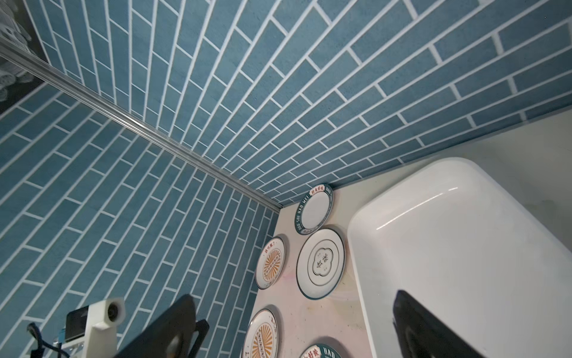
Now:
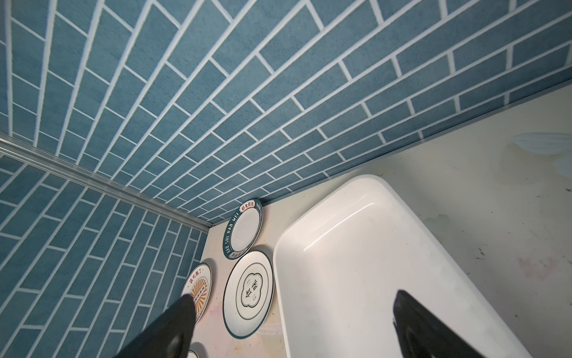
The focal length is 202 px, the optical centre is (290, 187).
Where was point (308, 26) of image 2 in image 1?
[401, 17]
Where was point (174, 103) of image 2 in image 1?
[271, 98]
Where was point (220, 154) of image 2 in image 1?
[300, 141]
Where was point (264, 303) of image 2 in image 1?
[335, 274]
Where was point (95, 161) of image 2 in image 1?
[204, 147]
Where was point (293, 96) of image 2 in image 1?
[377, 83]
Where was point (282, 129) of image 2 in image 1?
[362, 116]
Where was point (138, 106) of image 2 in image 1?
[244, 101]
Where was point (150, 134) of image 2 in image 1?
[247, 125]
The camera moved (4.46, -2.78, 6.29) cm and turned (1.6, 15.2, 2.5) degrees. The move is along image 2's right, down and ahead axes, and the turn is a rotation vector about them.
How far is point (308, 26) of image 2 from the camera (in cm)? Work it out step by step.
Match in image 1: (401, 17)
Lens distortion: small, but non-square pixels can throw off triangulation
Depth ~ 27.1 cm
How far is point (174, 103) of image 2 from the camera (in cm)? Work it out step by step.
Match in image 1: (271, 98)
Lens distortion: small, but non-square pixels can throw off triangulation
Depth ~ 38.2 cm
